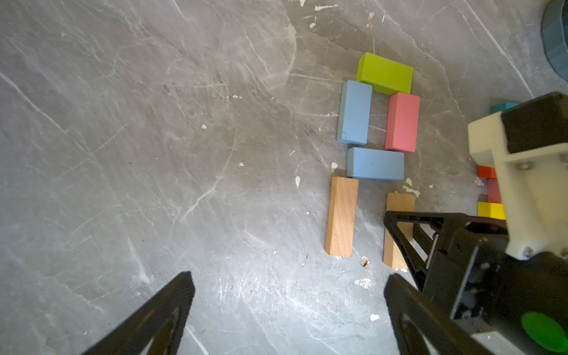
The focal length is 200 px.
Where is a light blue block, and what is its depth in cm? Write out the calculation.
Pixel: (376, 163)
Opposite edges: (347, 162), (404, 165)
Size in the image = √((404 - 347)² + (165 - 162)²) = 57 px
True size ≈ 6.4 cm
Distance = focal length · true size / size in the image = 200 · 6.4 / 57 = 22.5 cm
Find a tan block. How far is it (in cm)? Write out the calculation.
Pixel: (341, 216)
Opposite edges: (328, 215), (355, 218)
Size in the image = √((355 - 328)² + (218 - 215)²) = 27 px
True size ≈ 2.8 cm
Distance = focal length · true size / size in the image = 200 · 2.8 / 27 = 20.7 cm
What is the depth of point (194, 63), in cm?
19.7
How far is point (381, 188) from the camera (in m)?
0.23
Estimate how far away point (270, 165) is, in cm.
20.7
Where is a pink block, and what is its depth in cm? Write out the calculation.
Pixel: (401, 122)
Opposite edges: (399, 151), (405, 93)
Size in the image = √((405 - 399)² + (151 - 93)²) = 58 px
True size ≈ 6.1 cm
Distance = focal length · true size / size in the image = 200 · 6.1 / 58 = 21.0 cm
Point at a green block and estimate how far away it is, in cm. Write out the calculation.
Pixel: (384, 73)
Opposite edges: (358, 67), (411, 85)
Size in the image = √((411 - 358)² + (85 - 67)²) = 56 px
True size ≈ 6.4 cm
Distance = focal length · true size / size in the image = 200 · 6.4 / 56 = 22.9 cm
